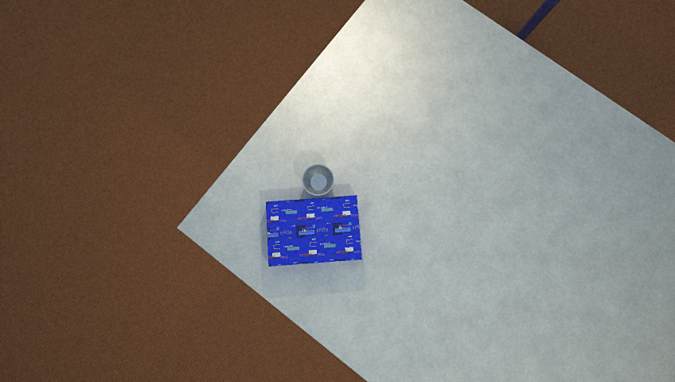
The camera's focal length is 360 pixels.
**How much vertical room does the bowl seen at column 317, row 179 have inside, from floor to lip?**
1.5 in

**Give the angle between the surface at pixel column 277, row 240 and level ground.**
0°

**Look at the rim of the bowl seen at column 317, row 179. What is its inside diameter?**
3.2 in

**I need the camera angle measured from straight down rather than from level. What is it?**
8°

